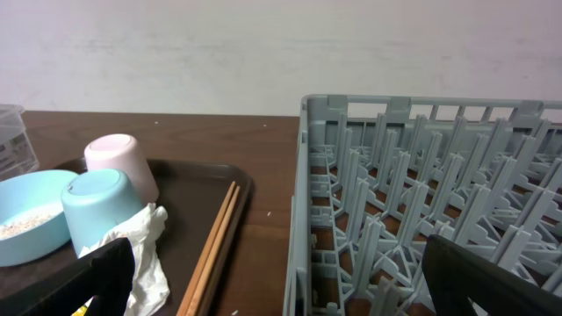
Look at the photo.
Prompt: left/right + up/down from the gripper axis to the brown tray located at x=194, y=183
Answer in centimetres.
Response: left: 12.0 centimetres, down: 13.0 centimetres

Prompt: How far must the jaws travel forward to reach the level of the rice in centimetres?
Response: approximately 19.7 centimetres

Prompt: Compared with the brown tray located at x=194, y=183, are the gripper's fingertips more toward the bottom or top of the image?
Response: bottom

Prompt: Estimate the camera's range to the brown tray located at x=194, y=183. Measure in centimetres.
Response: approximately 40.2 centimetres

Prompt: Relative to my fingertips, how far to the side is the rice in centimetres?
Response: left: 29.7 centimetres

